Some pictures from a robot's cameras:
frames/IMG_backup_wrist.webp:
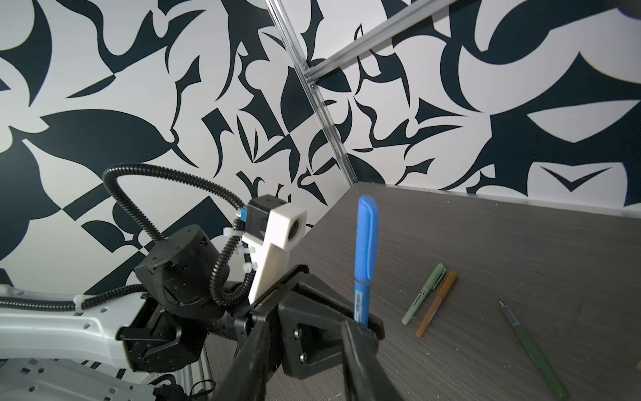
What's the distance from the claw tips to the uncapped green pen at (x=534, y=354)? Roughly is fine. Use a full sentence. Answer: From the fingertips, the distance to the uncapped green pen at (x=534, y=354) comes to 0.39m.
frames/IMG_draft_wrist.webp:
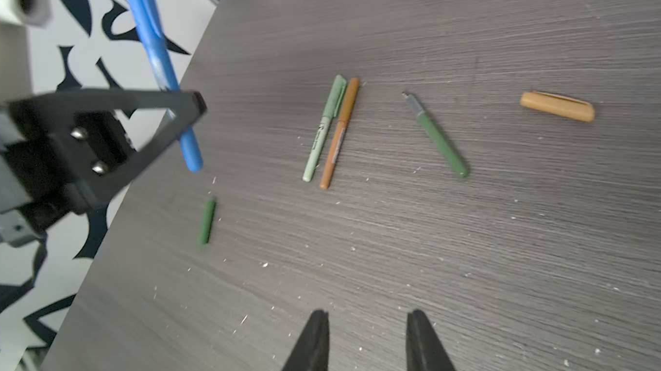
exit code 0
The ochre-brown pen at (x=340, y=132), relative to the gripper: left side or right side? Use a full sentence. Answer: To bring the tool in line with the ochre-brown pen at (x=340, y=132), nudge it left.
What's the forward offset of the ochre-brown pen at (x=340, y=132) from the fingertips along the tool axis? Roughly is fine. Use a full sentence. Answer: The along-axis distance from the fingertips to the ochre-brown pen at (x=340, y=132) works out to 0.30m.
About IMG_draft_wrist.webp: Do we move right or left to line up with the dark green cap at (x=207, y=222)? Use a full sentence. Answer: The side of the gripper that the dark green cap at (x=207, y=222) is on is the left.
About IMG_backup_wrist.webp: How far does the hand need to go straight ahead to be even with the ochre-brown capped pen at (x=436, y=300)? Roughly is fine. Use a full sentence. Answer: The ochre-brown capped pen at (x=436, y=300) lies ahead of the gripper tips, along the gripper axis, by 0.22m.
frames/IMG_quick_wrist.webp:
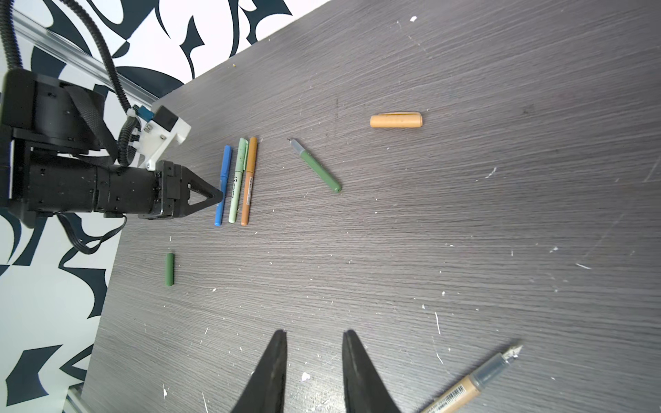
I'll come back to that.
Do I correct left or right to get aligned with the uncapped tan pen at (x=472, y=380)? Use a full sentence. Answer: To center on the uncapped tan pen at (x=472, y=380), the arm must translate right.
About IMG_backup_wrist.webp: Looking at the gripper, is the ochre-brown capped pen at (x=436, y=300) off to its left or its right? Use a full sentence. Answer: With respect to the fingers, the ochre-brown capped pen at (x=436, y=300) is located on the right.
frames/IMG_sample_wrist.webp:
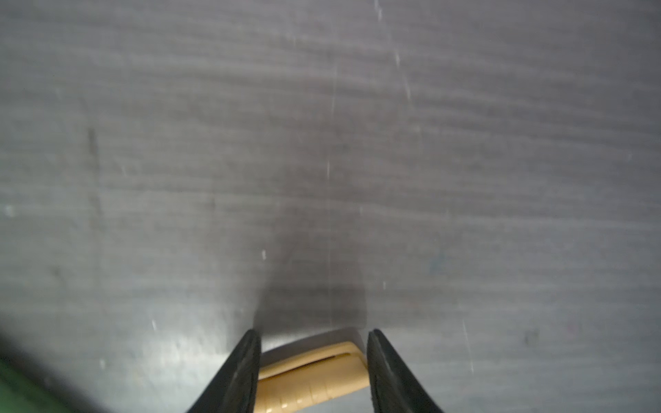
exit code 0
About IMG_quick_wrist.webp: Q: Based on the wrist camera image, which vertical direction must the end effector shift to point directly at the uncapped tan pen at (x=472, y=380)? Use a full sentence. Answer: From the wrist cam's viewpoint, getting the tool on the uncapped tan pen at (x=472, y=380) means going down.
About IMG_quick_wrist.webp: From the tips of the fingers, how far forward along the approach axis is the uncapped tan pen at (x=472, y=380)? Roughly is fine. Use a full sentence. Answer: The fingertips would come level with the uncapped tan pen at (x=472, y=380) after a forward move of 0.04m.
